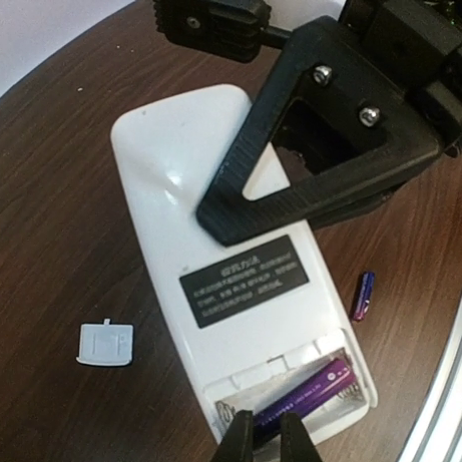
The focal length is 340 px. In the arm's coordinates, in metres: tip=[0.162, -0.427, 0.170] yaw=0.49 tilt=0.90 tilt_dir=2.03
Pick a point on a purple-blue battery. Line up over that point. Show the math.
Purple-blue battery: pixel (337, 376)
Where the gripper would land: (267, 425)
Error right in the picture ≈ 0.022 m
Error up in the picture ≈ 0.016 m
Picture right, in the arm's axes = (cos(yaw), sin(yaw)) = (cos(0.49), sin(0.49)) = (0.882, 0.471)
Picture up, in the arm's axes = (-sin(yaw), cos(yaw)) = (-0.471, 0.882)
Move = error right × picture right + error up × picture up = 0.022 × (0.882, 0.471) + 0.016 × (-0.471, 0.882) = (0.012, 0.024) m
Goal = tip + move = (0.162, -0.427) + (0.012, 0.024) = (0.174, -0.403) m
Length of the move = √(0.012² + 0.024²) = 0.027 m
Lined up already (within 0.02 m)? 0.027 ≥ 0.02, so no
